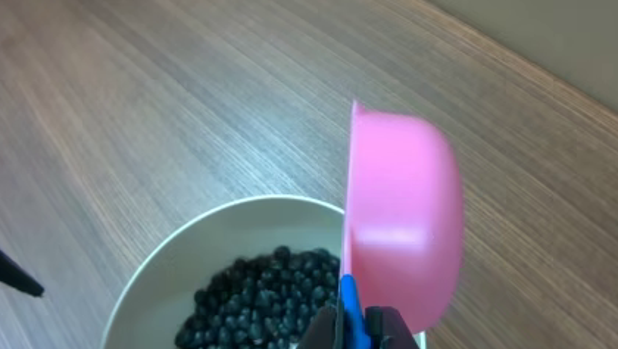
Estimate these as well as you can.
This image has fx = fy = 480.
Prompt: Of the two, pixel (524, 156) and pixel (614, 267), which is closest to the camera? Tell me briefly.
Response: Pixel (614, 267), by the look of it.

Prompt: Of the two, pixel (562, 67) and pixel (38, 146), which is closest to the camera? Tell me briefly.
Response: Pixel (562, 67), by the look of it.

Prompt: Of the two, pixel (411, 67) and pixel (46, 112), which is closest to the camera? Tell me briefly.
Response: Pixel (411, 67), by the look of it.

